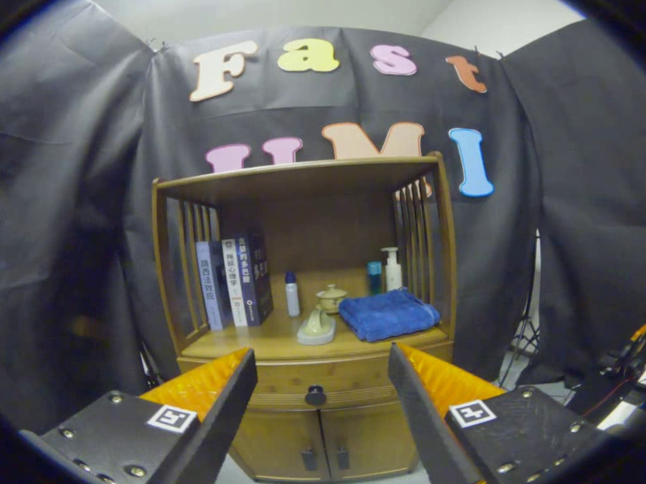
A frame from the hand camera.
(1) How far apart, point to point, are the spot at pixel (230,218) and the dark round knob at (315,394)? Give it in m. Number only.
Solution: 0.620
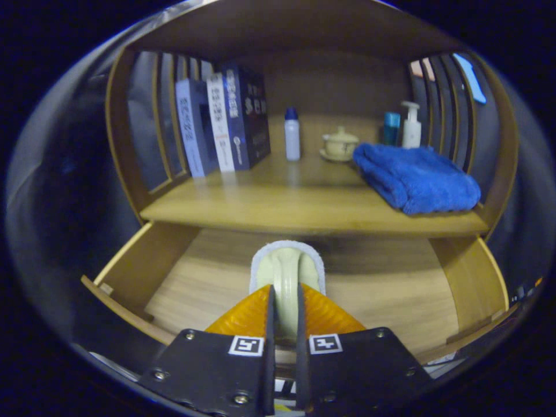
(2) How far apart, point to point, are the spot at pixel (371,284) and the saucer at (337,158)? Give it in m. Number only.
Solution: 0.284
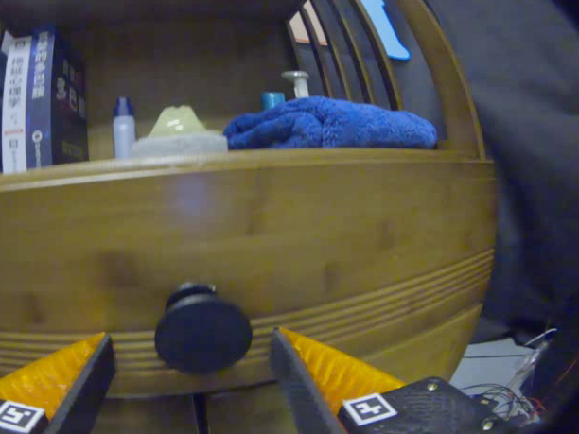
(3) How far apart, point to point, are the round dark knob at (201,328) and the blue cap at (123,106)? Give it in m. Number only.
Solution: 0.376
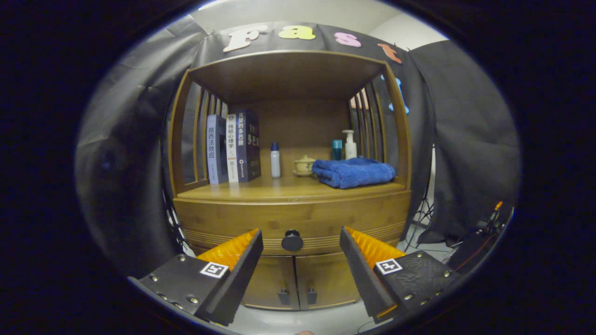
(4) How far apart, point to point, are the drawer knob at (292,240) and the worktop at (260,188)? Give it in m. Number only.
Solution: 0.168
